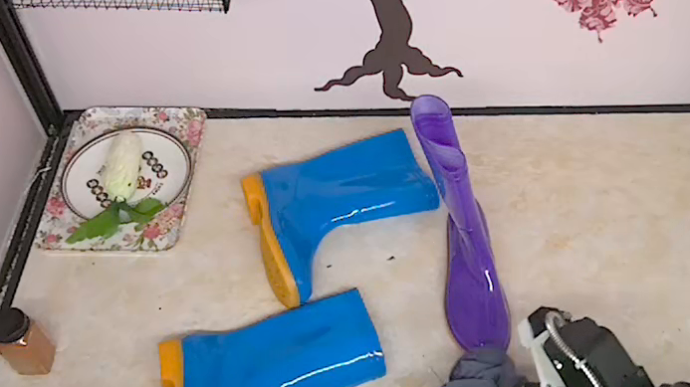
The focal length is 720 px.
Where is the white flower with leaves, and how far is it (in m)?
(122, 156), 1.108 m
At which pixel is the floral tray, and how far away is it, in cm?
(64, 221), 108.6 cm
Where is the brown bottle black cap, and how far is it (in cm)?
(26, 346), 87.6 cm
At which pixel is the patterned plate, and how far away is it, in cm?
(164, 168), 114.3 cm
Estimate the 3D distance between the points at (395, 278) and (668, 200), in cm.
44.9
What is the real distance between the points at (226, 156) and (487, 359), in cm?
55.5
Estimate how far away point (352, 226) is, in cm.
108.4
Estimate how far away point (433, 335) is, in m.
0.971
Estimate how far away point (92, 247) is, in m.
1.055
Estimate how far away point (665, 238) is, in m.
1.067
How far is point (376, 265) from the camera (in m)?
1.041
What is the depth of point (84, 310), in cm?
100.3
